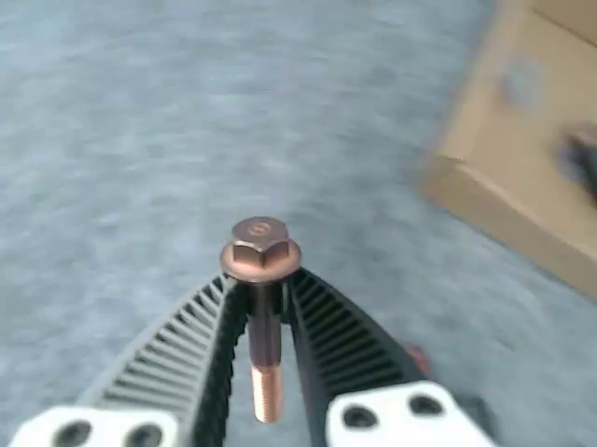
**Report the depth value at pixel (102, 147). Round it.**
0.20 m

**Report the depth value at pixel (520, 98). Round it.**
0.23 m

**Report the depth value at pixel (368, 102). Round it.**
0.22 m

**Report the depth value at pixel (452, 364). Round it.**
0.20 m

